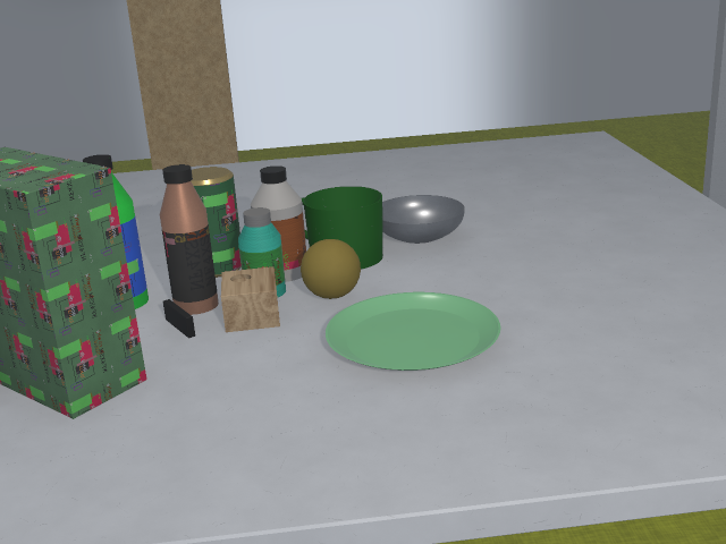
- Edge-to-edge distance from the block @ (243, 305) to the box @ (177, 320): 0.03 metres
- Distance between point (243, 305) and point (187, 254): 0.09 metres
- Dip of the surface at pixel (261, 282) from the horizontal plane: 0 degrees
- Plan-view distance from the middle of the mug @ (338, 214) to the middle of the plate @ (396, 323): 0.25 metres
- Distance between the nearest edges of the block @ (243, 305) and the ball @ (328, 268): 0.03 metres
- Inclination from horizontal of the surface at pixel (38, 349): 90 degrees
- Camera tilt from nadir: 68 degrees
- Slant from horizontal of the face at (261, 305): 90 degrees
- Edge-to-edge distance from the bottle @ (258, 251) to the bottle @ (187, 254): 0.03 metres
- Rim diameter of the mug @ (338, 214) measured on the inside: 0.09 metres
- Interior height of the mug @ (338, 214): 0.07 metres
